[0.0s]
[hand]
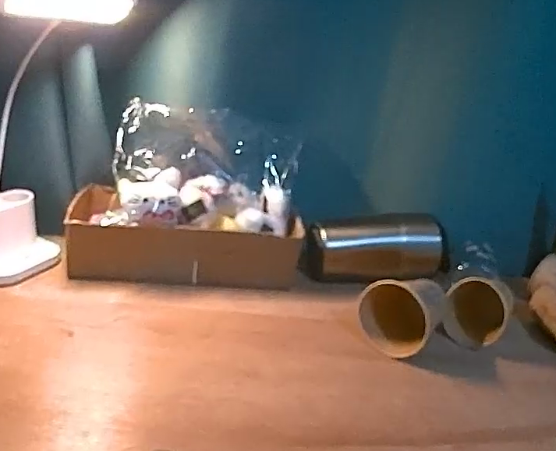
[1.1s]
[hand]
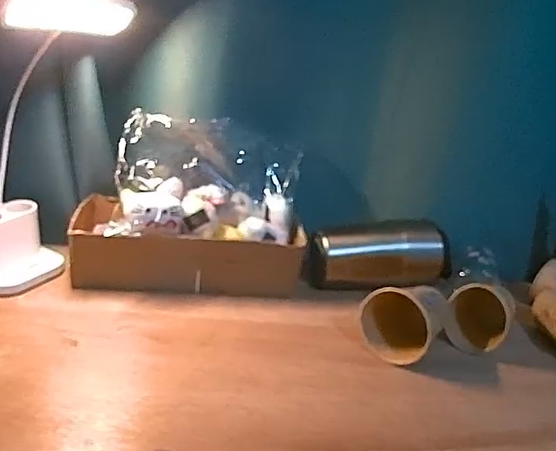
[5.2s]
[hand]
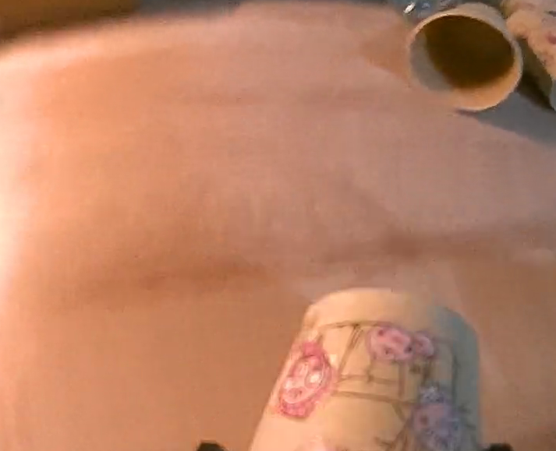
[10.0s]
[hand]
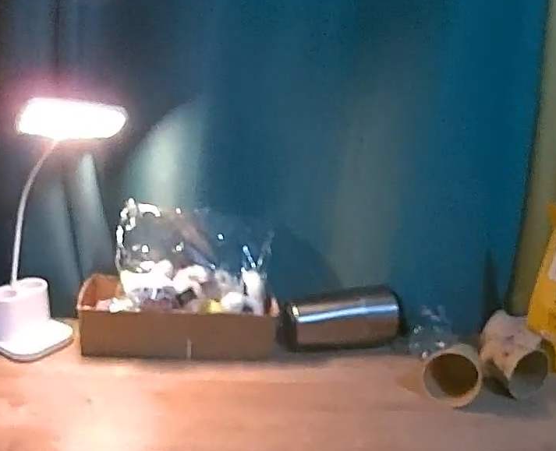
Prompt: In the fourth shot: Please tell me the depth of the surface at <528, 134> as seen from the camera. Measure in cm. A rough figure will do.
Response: 72 cm.

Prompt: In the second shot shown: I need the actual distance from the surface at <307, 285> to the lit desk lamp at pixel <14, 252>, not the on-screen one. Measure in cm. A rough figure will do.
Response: 35 cm.

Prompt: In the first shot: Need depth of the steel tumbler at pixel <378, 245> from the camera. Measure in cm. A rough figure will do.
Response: 55 cm.

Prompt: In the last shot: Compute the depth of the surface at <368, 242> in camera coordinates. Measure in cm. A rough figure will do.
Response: 72 cm.

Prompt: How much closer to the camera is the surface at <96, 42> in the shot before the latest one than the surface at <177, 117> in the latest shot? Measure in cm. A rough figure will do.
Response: 33 cm.

